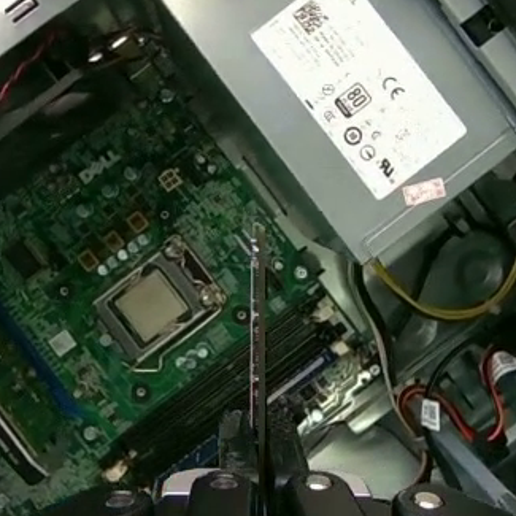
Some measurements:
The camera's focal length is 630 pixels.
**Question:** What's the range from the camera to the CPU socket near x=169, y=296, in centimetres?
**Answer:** 36.7 centimetres.

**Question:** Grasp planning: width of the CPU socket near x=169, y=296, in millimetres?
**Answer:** 66 millimetres, roughly.

